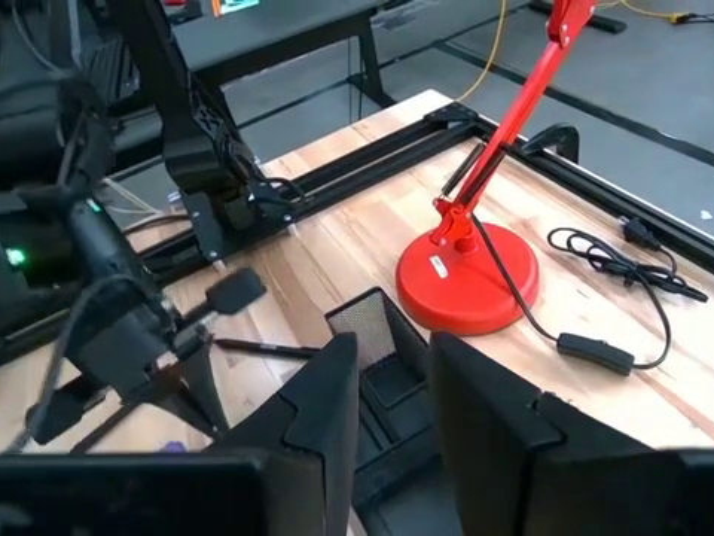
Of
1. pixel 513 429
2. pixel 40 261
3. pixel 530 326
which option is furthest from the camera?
pixel 530 326

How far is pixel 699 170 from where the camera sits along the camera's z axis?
6.164ft

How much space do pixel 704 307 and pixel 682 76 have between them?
254.4 cm

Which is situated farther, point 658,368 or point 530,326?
point 530,326

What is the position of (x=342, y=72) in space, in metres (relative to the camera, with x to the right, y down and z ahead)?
(-0.095, -1.296, 3.189)

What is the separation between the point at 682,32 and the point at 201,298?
3.247m

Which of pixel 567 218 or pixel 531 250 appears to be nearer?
pixel 531 250

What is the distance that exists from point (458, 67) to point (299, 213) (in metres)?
2.658

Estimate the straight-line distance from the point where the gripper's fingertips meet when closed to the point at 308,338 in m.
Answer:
0.415

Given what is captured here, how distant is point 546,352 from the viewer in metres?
0.446

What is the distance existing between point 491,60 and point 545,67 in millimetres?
2781

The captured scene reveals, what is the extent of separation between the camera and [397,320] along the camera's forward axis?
0.405m

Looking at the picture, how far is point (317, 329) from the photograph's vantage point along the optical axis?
1.711 ft

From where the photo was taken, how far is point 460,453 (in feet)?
0.273

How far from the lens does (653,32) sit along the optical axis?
278.5 cm

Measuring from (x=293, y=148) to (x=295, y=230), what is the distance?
2.038 m

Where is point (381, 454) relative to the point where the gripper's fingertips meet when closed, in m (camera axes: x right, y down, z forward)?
(0.008, 0.120, 0.248)

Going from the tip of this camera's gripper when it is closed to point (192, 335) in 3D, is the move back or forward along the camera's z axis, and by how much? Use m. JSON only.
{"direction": "forward", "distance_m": 0.244}

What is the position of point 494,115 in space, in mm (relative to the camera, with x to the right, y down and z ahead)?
(702, -778, 2464)

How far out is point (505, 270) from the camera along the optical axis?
479 millimetres

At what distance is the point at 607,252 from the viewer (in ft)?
1.618

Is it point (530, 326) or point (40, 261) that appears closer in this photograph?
point (40, 261)

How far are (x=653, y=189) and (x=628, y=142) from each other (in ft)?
1.154

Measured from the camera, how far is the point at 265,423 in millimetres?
65

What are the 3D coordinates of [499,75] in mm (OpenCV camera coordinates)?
(819, -1112, 2780)

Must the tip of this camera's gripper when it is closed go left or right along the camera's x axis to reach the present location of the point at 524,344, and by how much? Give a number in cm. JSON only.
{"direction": "right", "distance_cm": 14.9}

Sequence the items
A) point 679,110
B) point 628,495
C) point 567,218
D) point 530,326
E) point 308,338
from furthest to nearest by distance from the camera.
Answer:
point 679,110
point 567,218
point 308,338
point 530,326
point 628,495
